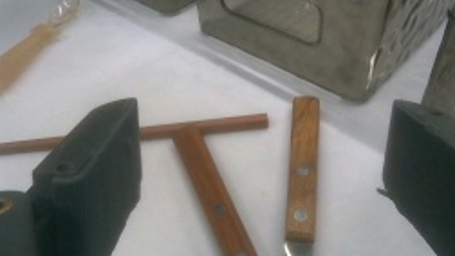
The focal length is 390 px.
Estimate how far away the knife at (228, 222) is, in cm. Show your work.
Real size ≈ 1.3 cm
Opposite edges: (213, 230), (239, 217)
Apparent size = sqrt((239 - 213)^2 + (230 - 217)^2) = 29 px
Depth = focal length * real size / apparent size = 390 * 1.3 / 29 = 17.5 cm
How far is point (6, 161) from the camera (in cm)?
23.4
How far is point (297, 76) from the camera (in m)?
0.273
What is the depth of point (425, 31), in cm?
27.7
